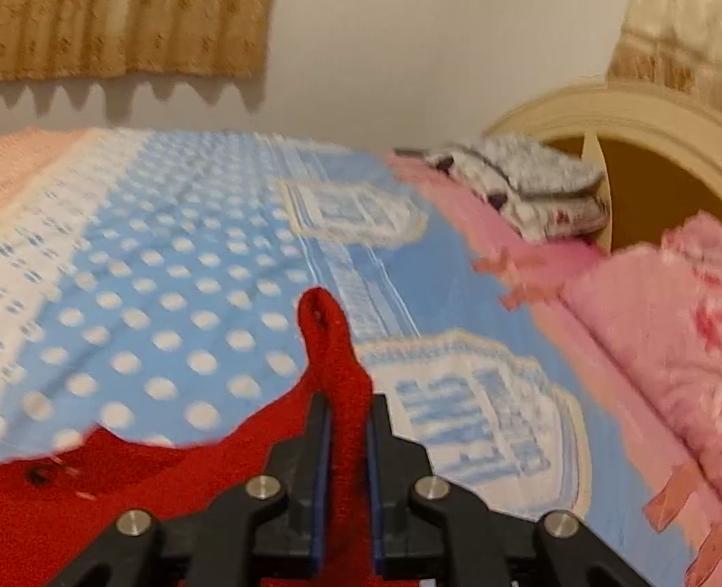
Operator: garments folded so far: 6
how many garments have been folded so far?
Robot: 6 garments have been folded so far.
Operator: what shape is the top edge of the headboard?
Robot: The top edge is a curved arch.
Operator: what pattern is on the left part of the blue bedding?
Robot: It has white polka dots.
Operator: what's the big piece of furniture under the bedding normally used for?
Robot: sleeping on
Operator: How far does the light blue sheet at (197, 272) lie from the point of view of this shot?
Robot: Roughly 55.3 cm.
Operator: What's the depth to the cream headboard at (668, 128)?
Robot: I'd say 86.5 cm.
